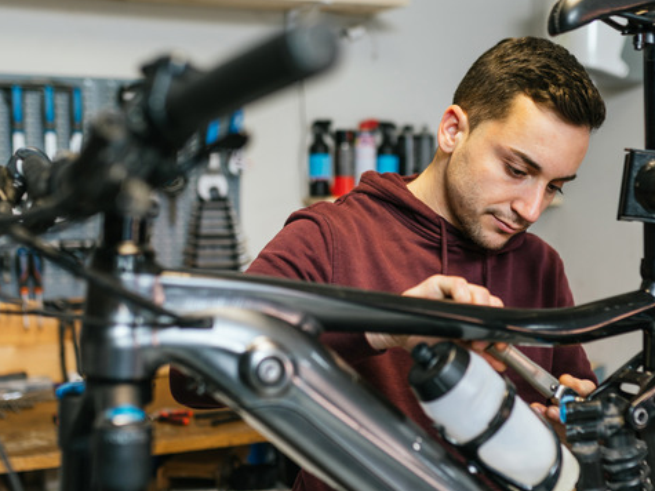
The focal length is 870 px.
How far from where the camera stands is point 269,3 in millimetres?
2905

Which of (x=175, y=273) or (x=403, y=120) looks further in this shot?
(x=403, y=120)

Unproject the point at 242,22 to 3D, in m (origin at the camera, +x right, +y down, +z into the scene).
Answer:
(-0.30, -0.78, 3.08)

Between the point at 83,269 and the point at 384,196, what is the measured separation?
0.84m

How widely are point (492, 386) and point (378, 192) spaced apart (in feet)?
2.39

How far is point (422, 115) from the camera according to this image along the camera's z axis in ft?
10.9

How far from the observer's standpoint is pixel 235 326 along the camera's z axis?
65 centimetres

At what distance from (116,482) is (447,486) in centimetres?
27

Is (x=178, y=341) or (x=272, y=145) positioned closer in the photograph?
(x=178, y=341)

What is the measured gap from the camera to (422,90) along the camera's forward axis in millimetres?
3315

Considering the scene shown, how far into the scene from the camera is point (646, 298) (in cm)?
89

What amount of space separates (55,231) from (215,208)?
2.15 m

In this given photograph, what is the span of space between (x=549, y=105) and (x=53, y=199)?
776 mm

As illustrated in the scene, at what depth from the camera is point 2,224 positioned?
61 cm

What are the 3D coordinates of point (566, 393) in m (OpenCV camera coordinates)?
(0.24, 0.15, 0.86)

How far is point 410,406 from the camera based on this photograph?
127cm

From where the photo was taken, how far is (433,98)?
131 inches

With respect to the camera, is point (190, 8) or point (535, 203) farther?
point (190, 8)

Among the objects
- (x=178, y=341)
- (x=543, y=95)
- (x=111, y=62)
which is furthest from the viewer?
(x=111, y=62)

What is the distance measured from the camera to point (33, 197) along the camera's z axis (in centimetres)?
73

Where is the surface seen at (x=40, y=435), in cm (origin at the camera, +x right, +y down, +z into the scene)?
(-73, 48, 226)

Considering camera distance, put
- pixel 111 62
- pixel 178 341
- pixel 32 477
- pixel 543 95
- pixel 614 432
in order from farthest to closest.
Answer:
pixel 111 62
pixel 32 477
pixel 543 95
pixel 614 432
pixel 178 341

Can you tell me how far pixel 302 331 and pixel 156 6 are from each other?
2.50m
